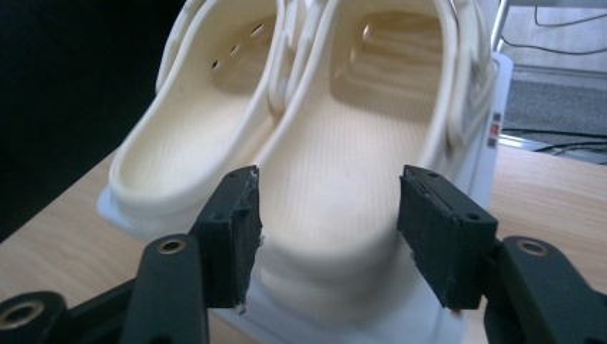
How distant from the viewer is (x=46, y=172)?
1.078 m

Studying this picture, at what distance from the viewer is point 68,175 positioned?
113.4cm

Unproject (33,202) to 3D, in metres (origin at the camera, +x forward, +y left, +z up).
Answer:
(1.067, 0.930, -0.108)

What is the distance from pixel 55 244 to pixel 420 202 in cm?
52.0

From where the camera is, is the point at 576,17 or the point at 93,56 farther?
the point at 576,17

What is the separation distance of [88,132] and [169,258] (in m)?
1.330

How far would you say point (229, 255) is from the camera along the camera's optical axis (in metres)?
0.074

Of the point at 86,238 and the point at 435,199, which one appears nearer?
the point at 435,199

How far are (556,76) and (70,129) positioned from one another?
7.406ft

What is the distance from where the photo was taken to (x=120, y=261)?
1.289ft

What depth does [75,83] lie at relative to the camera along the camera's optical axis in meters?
1.055

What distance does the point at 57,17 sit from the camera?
3.129ft

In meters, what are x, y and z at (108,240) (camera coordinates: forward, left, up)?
(0.420, 0.265, -0.093)

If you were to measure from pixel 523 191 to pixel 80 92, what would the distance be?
1.291 m

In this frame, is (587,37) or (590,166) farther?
(587,37)

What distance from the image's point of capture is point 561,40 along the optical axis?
1.787 meters

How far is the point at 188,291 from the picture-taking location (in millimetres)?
55

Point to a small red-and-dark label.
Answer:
(494,134)
